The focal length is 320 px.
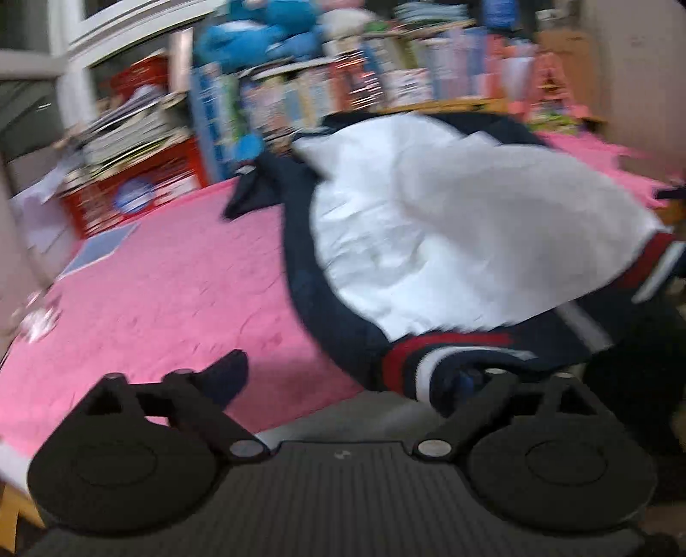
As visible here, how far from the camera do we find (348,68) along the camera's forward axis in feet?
2.176

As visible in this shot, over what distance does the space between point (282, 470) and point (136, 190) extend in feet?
2.387

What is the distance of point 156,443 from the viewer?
2.16 inches

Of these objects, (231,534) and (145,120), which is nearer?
(231,534)

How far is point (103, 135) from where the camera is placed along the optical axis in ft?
1.624

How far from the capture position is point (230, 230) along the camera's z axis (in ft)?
1.490

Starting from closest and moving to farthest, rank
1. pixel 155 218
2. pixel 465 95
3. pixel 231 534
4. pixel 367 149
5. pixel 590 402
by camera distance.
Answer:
pixel 231 534 < pixel 590 402 < pixel 367 149 < pixel 155 218 < pixel 465 95

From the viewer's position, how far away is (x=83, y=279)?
1.475 feet

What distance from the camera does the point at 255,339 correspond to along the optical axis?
256mm

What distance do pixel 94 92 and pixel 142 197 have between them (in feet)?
1.387

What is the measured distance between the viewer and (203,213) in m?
0.555

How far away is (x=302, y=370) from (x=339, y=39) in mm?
774

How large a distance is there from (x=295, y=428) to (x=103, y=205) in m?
0.682

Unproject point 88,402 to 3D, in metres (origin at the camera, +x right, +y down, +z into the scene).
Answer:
(-0.072, 0.036, 0.067)

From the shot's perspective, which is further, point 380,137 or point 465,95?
point 465,95

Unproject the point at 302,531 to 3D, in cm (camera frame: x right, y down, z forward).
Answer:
(-0.6, 3.9, 3.9)

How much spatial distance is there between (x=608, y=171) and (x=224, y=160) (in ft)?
2.585

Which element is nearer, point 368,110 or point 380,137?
point 380,137

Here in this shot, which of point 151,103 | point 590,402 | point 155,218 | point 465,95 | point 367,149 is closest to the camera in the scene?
point 590,402

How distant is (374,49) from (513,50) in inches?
16.10

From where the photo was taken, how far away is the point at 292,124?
2.271ft

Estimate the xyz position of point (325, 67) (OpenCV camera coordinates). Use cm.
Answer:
(-3.3, -48.6, 63.7)

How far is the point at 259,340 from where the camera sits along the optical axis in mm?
254
